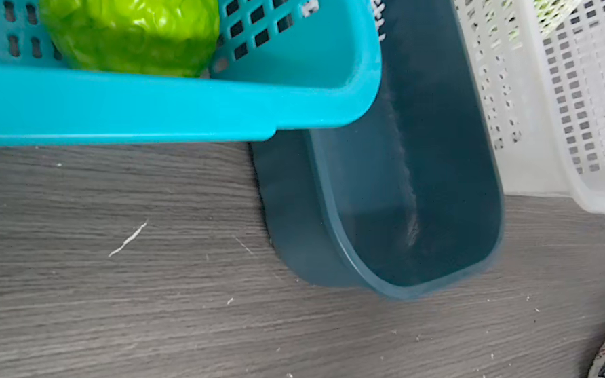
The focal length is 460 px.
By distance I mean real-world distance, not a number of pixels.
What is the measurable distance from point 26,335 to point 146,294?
0.053m

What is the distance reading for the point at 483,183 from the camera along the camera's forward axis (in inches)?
12.46

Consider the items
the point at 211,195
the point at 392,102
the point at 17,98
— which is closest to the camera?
the point at 17,98

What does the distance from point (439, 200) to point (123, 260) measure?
0.224 m

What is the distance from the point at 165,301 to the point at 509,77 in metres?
0.259

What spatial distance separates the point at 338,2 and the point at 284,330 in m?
0.160

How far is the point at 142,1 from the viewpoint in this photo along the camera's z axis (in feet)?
0.539

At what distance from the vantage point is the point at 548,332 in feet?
1.504

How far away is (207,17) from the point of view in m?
0.188

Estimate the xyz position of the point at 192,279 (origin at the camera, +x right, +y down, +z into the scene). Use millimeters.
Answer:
(-56, 43, 223)

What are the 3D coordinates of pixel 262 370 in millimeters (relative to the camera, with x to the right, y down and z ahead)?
(-22, 90, 237)

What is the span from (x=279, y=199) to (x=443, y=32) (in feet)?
0.586

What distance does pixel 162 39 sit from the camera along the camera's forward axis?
0.174 m

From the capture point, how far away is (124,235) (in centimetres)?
20.5

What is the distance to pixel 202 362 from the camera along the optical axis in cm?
21.6

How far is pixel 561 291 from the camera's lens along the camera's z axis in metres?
0.498

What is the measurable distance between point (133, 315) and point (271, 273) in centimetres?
8.3

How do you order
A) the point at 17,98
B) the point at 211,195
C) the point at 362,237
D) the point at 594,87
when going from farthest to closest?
the point at 594,87, the point at 362,237, the point at 211,195, the point at 17,98

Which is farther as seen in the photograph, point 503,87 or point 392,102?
point 392,102

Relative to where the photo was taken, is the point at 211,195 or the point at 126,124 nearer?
the point at 126,124

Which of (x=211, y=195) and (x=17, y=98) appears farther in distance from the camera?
(x=211, y=195)

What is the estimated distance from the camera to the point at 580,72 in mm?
507

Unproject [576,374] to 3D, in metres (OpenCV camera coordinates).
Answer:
(0.266, 0.172, 0.474)
